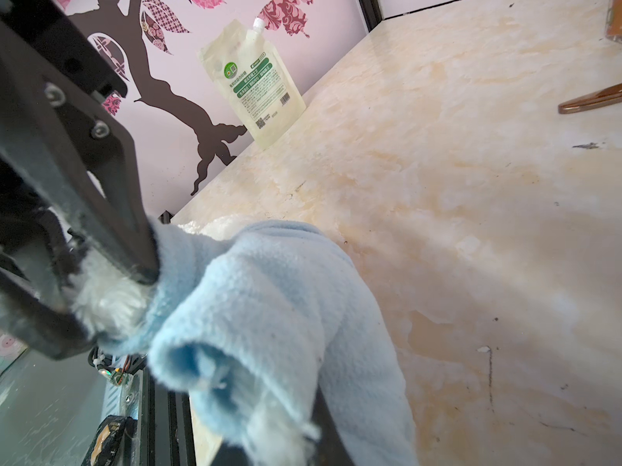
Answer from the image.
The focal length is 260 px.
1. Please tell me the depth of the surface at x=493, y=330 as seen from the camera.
Approximately 19.1 centimeters.
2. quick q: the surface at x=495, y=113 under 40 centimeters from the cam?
Yes.
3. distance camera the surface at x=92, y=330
It's 7.6 centimeters away.
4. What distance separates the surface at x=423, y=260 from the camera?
The surface at x=423, y=260 sits about 24.2 centimeters away.
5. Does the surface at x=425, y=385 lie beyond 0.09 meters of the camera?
Yes.
